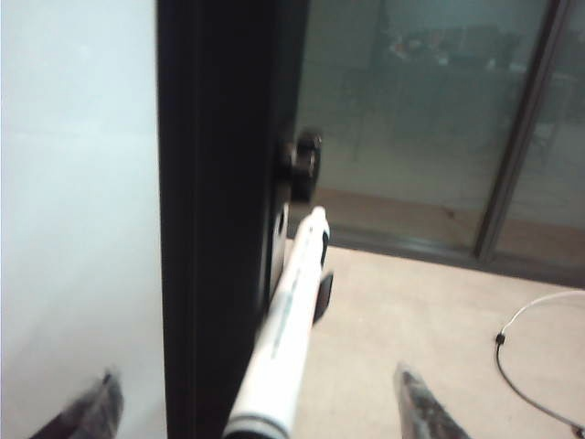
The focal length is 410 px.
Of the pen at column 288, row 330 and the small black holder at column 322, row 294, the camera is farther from the small black holder.
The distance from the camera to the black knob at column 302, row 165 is 11.5 cm.
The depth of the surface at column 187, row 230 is 12.2 cm.
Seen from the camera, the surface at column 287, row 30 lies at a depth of 9.9 cm.
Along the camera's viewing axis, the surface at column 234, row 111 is 10.3 cm out.
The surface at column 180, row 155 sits 11.3 cm from the camera.
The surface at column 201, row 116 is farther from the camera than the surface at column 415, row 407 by 2.1 cm.
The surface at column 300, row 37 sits 11.4 cm from the camera.
